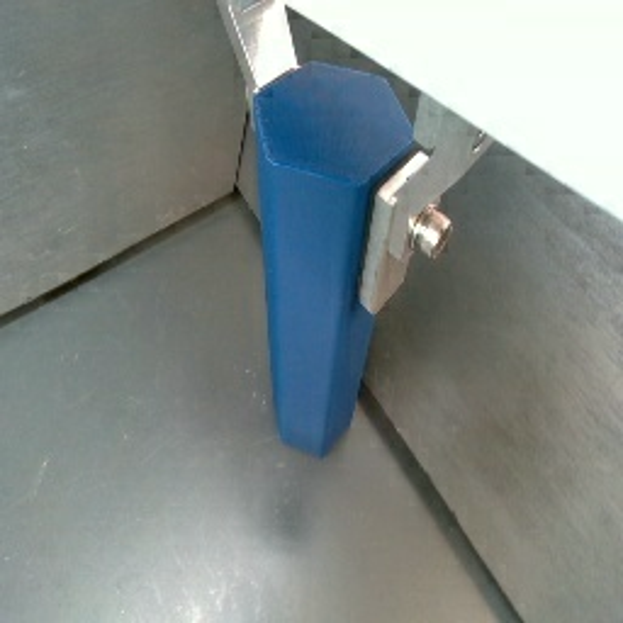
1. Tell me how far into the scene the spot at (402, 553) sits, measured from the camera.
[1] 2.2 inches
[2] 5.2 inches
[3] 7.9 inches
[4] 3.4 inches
[3] 7.9 inches
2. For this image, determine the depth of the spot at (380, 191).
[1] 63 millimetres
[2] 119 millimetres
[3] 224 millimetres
[2] 119 millimetres
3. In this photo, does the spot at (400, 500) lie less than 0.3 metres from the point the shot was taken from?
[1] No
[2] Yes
[2] Yes
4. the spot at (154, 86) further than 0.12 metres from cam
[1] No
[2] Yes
[2] Yes
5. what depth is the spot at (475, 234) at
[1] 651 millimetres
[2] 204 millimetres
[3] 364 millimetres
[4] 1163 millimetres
[2] 204 millimetres
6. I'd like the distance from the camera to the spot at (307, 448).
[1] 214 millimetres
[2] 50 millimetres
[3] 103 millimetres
[1] 214 millimetres
